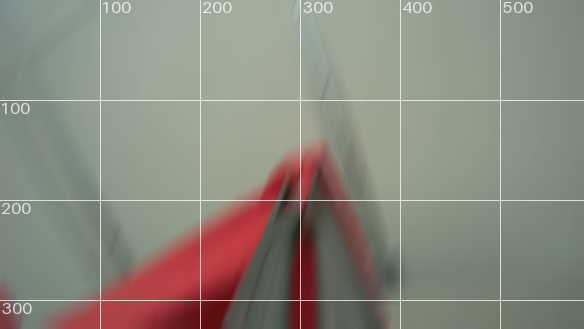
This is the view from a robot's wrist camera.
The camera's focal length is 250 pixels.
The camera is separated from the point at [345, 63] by 21.1 inches.
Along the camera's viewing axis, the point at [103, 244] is 34.8 inches out.
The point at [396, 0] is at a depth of 18.7 inches.
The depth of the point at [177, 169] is 29.1 inches.
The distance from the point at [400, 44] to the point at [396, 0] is 3.3 inches.
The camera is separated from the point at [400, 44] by 19.4 inches.
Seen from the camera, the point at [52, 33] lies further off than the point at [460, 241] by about 5.8 inches.
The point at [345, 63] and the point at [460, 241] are 18.8 inches apart.
